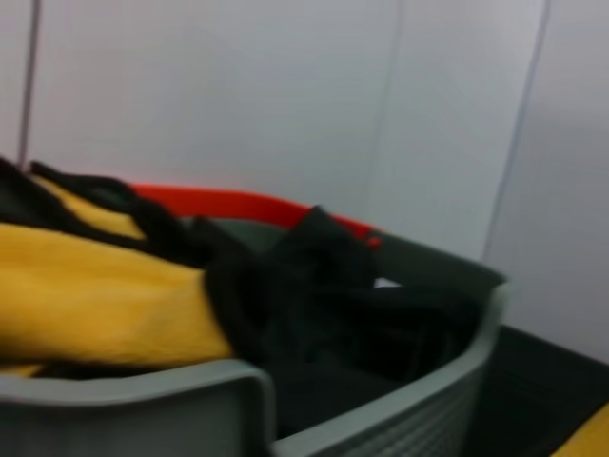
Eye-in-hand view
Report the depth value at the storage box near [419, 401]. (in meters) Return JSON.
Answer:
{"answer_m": 0.259}
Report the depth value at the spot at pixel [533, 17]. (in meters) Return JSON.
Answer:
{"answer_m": 0.820}
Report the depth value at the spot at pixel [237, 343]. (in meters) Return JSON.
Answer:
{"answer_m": 0.171}
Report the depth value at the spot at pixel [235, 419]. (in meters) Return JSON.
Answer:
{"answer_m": 0.173}
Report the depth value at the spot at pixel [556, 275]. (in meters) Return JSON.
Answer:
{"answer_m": 0.875}
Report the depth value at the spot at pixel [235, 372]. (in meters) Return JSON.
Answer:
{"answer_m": 0.163}
